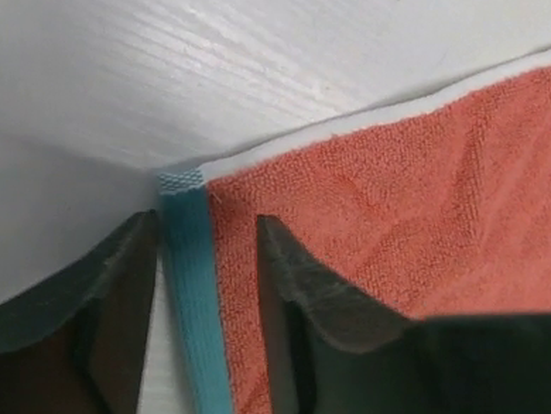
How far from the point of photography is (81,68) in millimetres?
128

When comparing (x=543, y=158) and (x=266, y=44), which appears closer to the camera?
(x=266, y=44)

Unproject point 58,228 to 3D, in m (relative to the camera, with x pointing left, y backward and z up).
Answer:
(0.056, -0.139, -0.006)

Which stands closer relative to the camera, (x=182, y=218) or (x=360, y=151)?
(x=182, y=218)

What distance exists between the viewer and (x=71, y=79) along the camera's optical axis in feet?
0.420

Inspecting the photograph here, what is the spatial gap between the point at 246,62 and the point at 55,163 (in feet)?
0.187

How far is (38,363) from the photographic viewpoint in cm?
6.1

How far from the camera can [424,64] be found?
0.592 feet

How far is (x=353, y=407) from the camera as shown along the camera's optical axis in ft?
0.182

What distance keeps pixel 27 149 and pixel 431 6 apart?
0.128 metres

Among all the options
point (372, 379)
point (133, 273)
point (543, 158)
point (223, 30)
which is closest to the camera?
point (372, 379)

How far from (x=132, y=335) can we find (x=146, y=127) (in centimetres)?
5.3

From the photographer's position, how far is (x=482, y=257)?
22.9cm

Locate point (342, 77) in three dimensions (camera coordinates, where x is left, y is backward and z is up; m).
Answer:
(-0.020, -0.166, 0.039)

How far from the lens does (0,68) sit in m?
0.119

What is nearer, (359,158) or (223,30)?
(223,30)

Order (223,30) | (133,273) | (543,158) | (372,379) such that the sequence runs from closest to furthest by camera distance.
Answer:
1. (372,379)
2. (133,273)
3. (223,30)
4. (543,158)

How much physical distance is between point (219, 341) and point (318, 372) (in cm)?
11.5

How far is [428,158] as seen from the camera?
194 mm

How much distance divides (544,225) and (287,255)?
173 millimetres

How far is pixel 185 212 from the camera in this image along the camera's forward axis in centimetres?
15.3

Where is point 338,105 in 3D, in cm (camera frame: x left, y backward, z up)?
(-1.9, -16.9, 3.1)

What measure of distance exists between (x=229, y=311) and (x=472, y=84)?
113 millimetres
